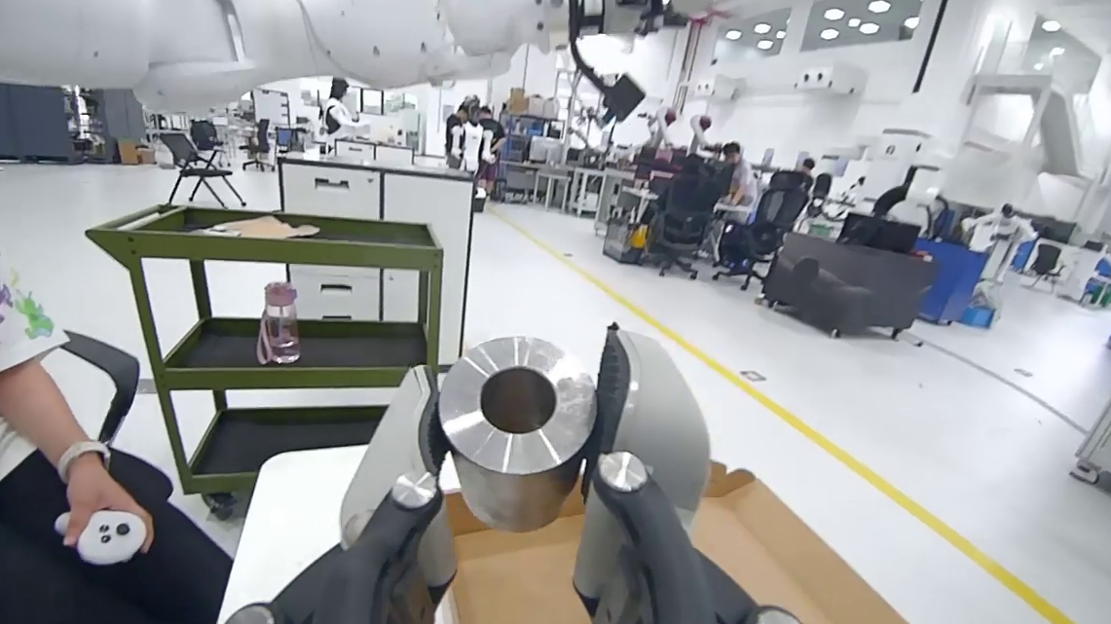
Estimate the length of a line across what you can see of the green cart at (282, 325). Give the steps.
Real size ≈ 70.9 cm
Edge pixels: (152, 375), (441, 266)
Size in the image = √((441 − 152)² + (375 − 266)²) = 309 px
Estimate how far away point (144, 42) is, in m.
0.366
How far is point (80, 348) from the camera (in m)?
0.774
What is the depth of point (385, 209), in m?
1.670
